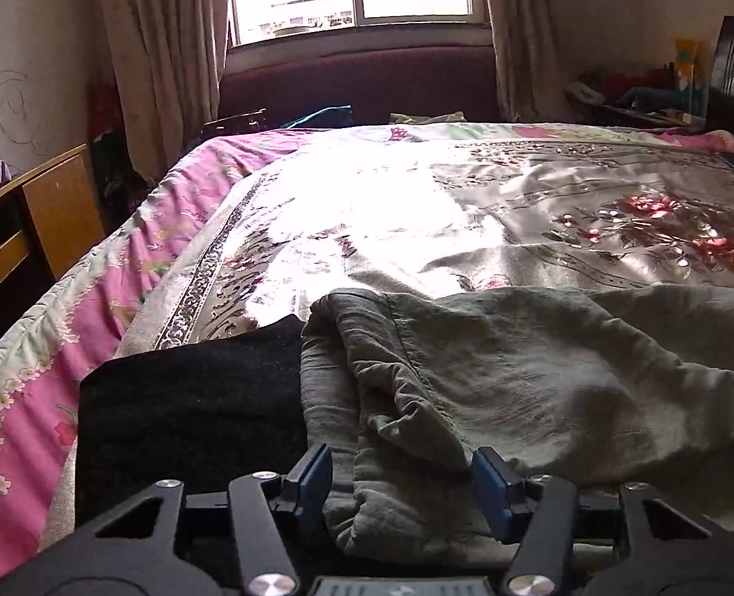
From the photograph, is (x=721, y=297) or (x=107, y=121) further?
(x=107, y=121)

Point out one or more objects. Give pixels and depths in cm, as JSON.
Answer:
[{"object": "floral bedspread", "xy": [457, 219], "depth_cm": 53.3}, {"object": "black cloth", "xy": [190, 397], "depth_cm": 22.6}]

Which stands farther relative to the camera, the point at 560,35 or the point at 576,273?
the point at 560,35

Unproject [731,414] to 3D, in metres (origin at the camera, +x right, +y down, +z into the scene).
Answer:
(0.214, 0.062, 0.188)

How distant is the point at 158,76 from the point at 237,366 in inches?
85.18

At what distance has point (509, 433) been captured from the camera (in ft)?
0.638

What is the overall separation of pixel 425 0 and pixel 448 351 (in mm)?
2549

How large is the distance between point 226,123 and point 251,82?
0.319m

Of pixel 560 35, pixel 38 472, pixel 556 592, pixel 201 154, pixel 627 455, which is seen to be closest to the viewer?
pixel 556 592

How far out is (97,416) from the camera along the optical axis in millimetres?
210

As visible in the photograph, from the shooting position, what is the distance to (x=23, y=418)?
28.5 centimetres

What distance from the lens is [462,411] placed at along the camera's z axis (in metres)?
0.204

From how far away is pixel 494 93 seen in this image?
2039 mm

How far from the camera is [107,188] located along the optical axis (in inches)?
77.21

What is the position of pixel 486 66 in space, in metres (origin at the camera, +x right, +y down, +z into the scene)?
(0.579, -1.205, 1.984)

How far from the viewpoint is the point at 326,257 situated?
1.535ft

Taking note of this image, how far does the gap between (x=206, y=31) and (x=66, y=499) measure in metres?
2.235

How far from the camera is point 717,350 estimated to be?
24.2 cm
